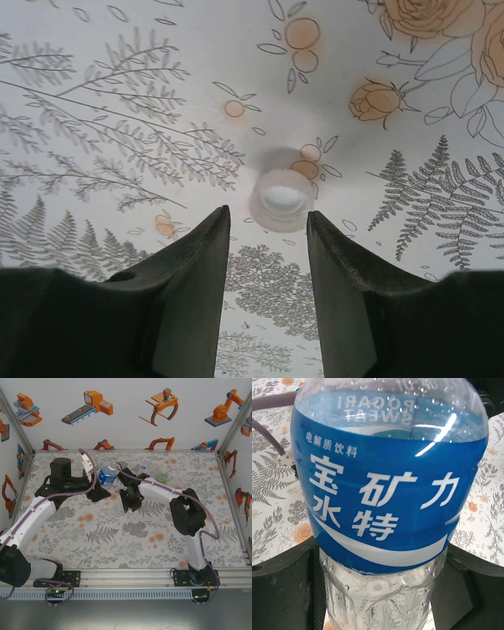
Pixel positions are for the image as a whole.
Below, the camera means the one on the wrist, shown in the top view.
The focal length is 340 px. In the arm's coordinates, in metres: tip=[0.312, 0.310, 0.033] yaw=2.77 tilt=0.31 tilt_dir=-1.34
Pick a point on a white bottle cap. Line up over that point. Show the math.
White bottle cap: pixel (280, 197)
Where the gripper would land: (275, 190)
Offset right in the image ≈ 0.003 m
Offset up in the image ≈ -0.005 m
Image right, in the arm's axes = (cos(yaw), sin(yaw)) = (cos(2.77), sin(2.77)) = (-0.932, 0.363)
Image up, in the arm's axes = (-sin(yaw), cos(yaw)) = (-0.363, -0.932)
Move = offset right × image right + offset up × image up = 0.003 × (-0.932, 0.363) + (-0.005) × (-0.363, -0.932) = (-0.001, 0.006) m
Target = tip + move = (0.312, 0.310) + (-0.001, 0.006) = (0.311, 0.316) m
Distance to move = √((-0.001)² + 0.006²) = 0.006 m
Lined up already (within 0.02 m)? 0.006 < 0.02, so yes
